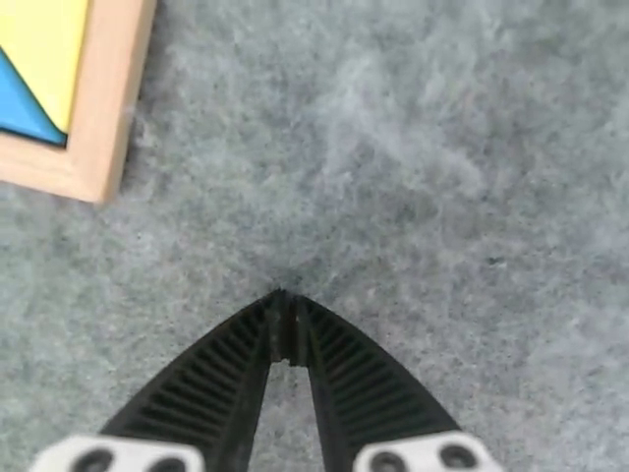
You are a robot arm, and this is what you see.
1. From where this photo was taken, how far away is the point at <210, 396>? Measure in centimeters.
about 8.7 cm
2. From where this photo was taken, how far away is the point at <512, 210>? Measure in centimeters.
about 11.6 cm
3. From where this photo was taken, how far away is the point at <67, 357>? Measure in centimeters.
about 11.8 cm
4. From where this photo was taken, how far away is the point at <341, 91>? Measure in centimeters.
about 10.6 cm
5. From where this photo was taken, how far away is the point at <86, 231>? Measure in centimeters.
about 10.9 cm
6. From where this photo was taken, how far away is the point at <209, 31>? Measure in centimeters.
about 10.1 cm
